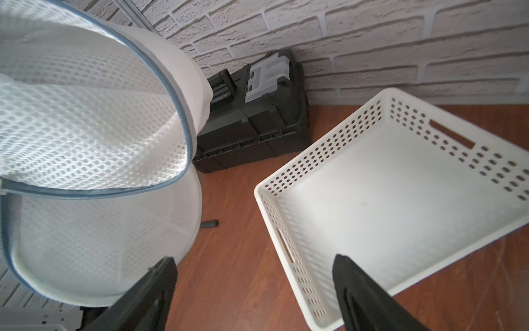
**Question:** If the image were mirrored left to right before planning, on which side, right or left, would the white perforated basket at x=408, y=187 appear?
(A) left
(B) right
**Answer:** (A)

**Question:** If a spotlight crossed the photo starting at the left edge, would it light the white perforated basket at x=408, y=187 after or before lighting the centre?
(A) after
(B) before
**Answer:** (A)

